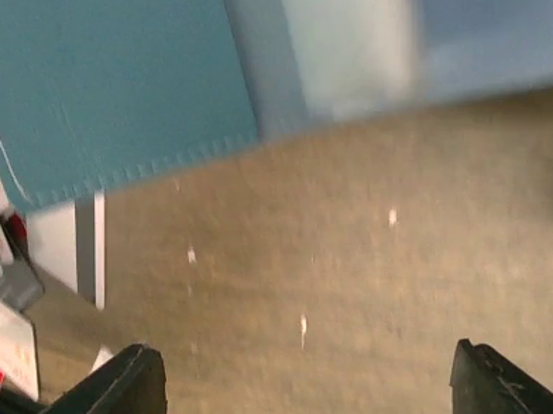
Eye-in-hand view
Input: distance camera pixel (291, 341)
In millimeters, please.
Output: about 182 mm
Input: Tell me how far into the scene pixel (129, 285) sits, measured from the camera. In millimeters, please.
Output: about 227 mm
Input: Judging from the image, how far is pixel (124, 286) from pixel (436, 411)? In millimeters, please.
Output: about 132 mm
